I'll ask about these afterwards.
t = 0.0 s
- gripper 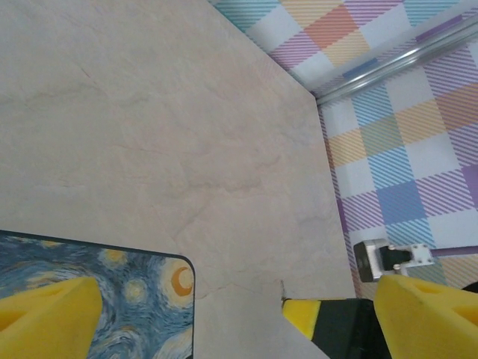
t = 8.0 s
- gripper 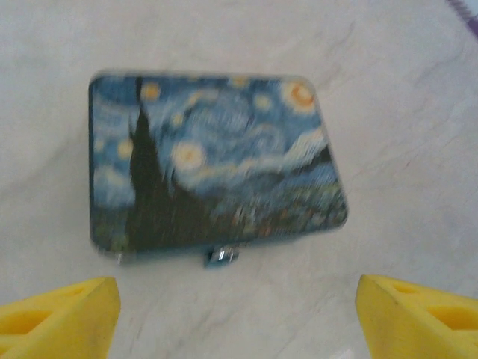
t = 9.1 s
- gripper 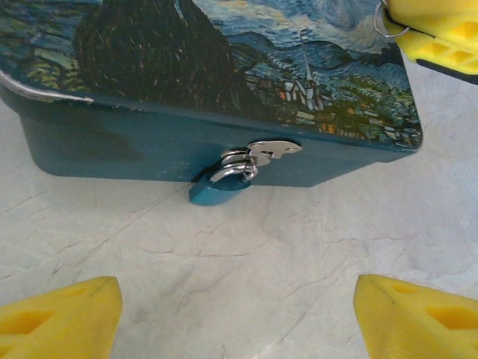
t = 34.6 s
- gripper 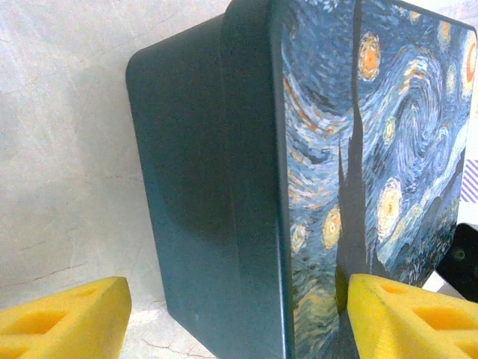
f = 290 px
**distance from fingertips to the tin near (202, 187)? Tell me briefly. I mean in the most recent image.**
About 3.6 centimeters straight-line.

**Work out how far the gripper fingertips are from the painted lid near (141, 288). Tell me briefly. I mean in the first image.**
About 11.1 centimeters straight-line.

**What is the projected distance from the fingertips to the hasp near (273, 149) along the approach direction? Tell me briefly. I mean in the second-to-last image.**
Looks like 3.8 centimeters.

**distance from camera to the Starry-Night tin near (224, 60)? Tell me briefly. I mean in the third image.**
Close to 9.7 centimeters.

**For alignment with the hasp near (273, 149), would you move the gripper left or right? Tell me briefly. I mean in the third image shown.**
The hasp near (273, 149)? right.

